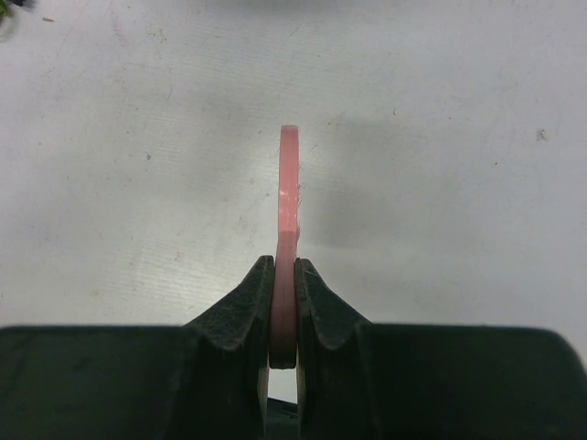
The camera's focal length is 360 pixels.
The estimated depth of the spot at pixel (170, 213) from the camera is 37.5 cm.
The estimated depth of the pink brush at (290, 184) from the camera is 17.0 cm.
The z-distance from the camera to the table at (441, 184) is 35.6 cm.
The spot at pixel (167, 241) lies at roughly 37.6 cm from the camera.
From the viewpoint of this photo, the spot at pixel (371, 102) is 35.9 cm away.
